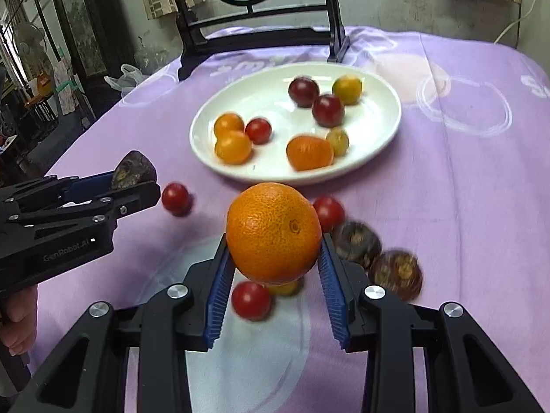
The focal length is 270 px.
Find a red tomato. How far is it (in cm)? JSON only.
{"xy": [175, 199], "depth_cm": 25.8}
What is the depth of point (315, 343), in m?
0.16
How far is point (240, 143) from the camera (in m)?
0.28
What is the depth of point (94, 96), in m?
1.57
